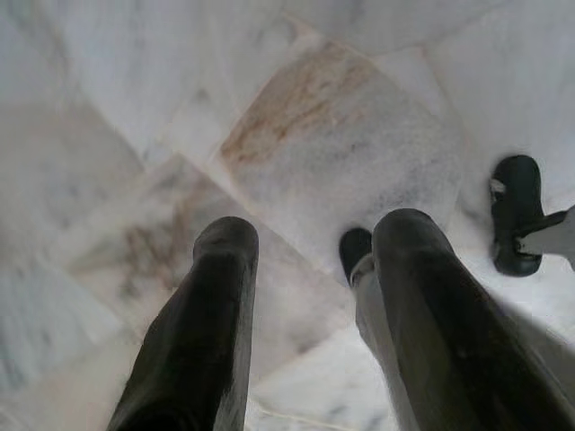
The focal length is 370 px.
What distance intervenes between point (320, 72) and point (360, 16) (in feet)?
0.355

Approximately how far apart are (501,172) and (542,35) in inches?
8.76

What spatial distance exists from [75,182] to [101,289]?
0.197 m

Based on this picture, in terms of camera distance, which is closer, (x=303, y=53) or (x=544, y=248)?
(x=544, y=248)

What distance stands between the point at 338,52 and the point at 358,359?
0.520 m

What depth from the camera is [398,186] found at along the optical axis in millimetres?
605

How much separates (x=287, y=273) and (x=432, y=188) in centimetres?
28.2

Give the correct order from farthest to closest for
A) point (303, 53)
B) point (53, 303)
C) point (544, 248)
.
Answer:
point (53, 303), point (303, 53), point (544, 248)

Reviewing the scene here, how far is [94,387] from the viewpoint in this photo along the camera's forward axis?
0.677 m

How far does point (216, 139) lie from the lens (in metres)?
0.623

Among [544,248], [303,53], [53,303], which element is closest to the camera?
[544,248]

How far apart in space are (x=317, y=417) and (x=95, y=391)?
411 millimetres

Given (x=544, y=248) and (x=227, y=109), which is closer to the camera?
(x=544, y=248)

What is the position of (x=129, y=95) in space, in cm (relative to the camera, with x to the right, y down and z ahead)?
(-27.3, -20.7, 62.6)

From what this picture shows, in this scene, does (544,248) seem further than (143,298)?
No

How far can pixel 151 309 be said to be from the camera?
0.660 metres

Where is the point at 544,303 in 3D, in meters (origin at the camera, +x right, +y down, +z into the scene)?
(0.420, 0.143, 0.601)

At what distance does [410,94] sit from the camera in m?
0.591

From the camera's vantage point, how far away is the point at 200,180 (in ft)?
2.076

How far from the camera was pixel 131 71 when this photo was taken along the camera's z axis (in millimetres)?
621

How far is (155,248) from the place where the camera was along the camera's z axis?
648 mm

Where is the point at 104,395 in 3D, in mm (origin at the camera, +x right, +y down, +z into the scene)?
(-342, 332, 677)

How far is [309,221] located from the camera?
625 millimetres
